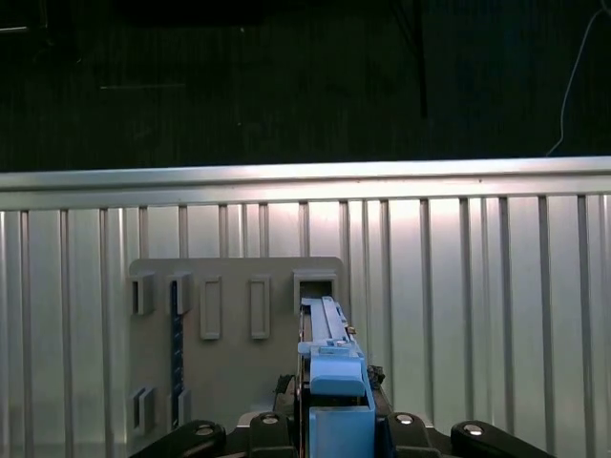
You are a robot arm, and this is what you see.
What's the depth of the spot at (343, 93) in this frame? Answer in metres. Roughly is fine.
1.17 m
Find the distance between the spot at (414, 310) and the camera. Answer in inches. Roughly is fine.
15 in
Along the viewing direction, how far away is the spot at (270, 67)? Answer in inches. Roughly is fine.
46 in
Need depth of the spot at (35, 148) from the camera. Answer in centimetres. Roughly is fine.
117 cm
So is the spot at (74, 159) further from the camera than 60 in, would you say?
No
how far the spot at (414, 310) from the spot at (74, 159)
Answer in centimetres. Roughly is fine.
118 cm
